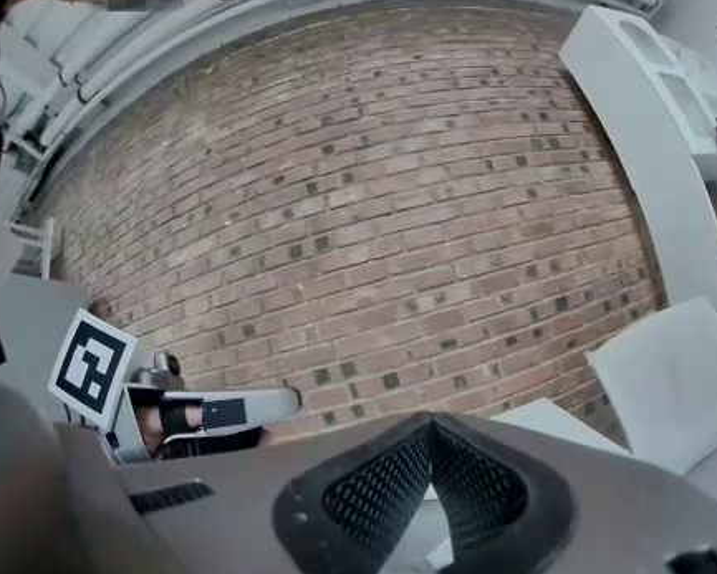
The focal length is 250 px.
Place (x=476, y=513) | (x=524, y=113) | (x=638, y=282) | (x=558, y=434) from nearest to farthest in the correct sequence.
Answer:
(x=476, y=513) → (x=558, y=434) → (x=638, y=282) → (x=524, y=113)

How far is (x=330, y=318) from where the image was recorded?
70.1 cm

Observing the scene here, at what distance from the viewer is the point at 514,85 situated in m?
0.675

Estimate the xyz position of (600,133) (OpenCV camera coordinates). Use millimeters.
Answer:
(883, -629, 588)

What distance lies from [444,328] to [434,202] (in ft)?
1.189

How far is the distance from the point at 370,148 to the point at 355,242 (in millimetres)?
311

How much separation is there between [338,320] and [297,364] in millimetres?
176

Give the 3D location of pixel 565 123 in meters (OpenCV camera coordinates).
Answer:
(0.716, -0.632, 0.622)

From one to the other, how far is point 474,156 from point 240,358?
941 mm

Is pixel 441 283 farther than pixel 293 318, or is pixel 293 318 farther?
pixel 293 318

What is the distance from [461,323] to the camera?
2.067 feet

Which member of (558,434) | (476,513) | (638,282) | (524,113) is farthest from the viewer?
(524,113)

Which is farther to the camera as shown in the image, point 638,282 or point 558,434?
point 638,282

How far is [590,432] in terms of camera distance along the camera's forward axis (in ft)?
0.994

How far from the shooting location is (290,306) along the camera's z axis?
0.728 meters

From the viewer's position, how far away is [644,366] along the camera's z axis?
0.287m

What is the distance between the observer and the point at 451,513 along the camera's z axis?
7.5cm

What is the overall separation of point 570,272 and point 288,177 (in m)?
0.923

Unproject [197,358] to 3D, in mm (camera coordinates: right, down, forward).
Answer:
(-531, 222, 778)

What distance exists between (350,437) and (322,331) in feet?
2.067

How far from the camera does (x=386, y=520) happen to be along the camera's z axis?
0.071m

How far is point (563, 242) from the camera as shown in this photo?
0.590 metres

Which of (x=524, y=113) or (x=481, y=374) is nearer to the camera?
(x=481, y=374)
